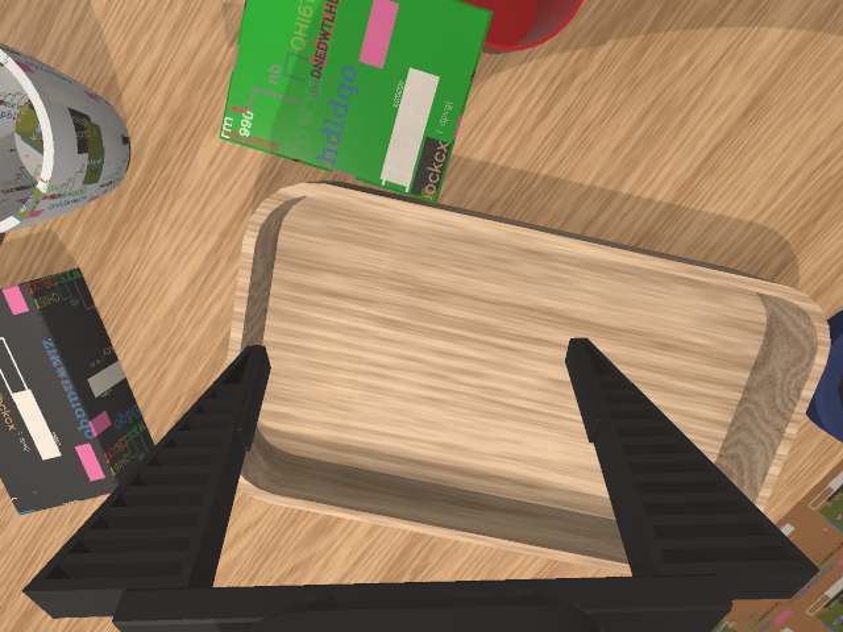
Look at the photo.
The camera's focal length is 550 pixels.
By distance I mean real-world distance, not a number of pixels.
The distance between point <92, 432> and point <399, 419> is 17 centimeters.
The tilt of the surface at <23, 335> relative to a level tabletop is 0°.
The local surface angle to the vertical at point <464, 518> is 0°.
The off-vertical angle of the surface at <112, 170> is 10°.
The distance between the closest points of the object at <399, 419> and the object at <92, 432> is 6 centimeters.
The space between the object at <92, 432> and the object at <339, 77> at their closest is 16 centimeters.
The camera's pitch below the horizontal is 75°.
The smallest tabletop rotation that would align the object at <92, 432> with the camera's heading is 18°.
